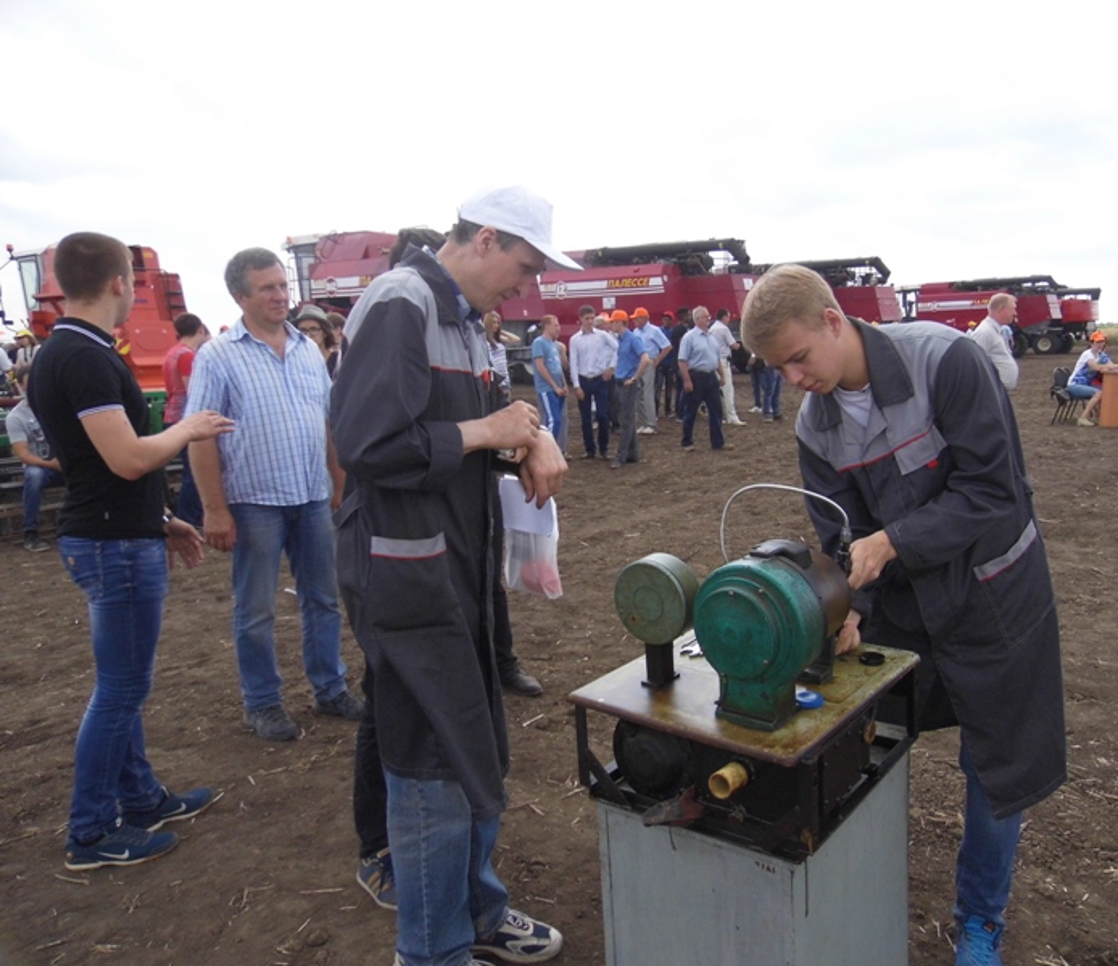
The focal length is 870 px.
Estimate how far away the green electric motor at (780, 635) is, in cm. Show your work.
Opposite edges: (771, 540), (771, 730)
True size ≈ 35.9 cm
Size in the image = 730 - 540 = 190 px
Distance from the camera = focal length · true size / size in the image = 870 · 35.9 / 190 = 164.4 cm
